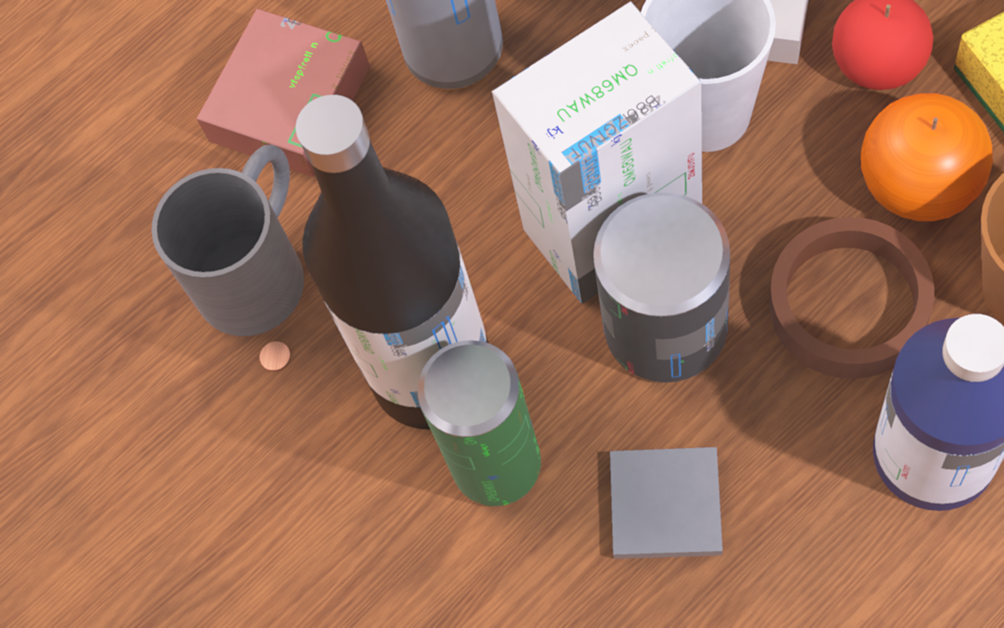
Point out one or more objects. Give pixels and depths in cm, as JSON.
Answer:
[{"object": "tile", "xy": [665, 503], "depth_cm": 95.1}, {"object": "coin", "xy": [274, 355], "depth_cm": 102.3}]

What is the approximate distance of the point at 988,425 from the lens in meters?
0.83

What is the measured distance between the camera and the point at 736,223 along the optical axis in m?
1.03

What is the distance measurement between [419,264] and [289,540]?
24.0 cm

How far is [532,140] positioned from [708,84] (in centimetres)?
13.5

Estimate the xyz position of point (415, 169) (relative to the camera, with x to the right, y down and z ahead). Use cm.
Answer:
(-5.5, -9.3, 106.6)

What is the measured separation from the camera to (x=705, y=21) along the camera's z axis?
1017mm

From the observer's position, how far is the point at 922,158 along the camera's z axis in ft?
3.13

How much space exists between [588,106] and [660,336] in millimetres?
136

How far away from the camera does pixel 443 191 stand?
1057mm

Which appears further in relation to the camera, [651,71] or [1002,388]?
[651,71]

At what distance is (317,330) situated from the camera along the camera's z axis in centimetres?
102.9

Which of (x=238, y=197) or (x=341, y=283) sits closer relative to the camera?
(x=341, y=283)

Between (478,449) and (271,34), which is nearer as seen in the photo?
(478,449)

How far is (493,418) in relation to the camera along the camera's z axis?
85.1 centimetres

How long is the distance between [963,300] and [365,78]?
0.41 m

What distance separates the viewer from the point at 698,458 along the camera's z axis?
960 millimetres

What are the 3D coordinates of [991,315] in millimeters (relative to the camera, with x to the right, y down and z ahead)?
(289, 1, 984)
